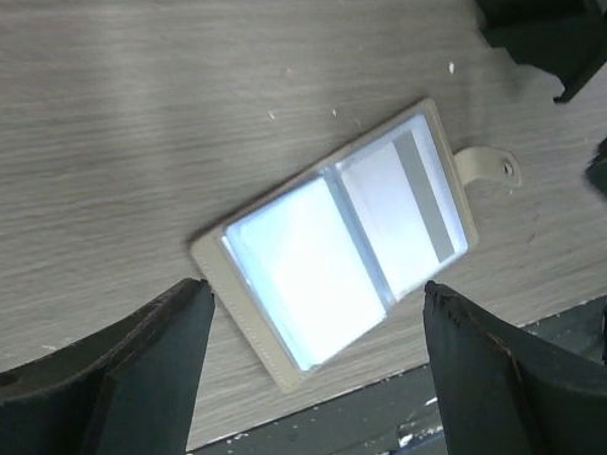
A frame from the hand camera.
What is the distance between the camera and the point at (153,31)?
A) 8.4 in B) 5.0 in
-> A)
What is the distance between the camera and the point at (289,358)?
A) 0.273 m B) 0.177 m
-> A)
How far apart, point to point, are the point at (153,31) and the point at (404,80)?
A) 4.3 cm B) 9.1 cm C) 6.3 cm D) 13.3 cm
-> D)
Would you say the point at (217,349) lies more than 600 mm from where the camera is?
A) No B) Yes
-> A)
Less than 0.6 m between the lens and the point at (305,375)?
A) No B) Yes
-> B)
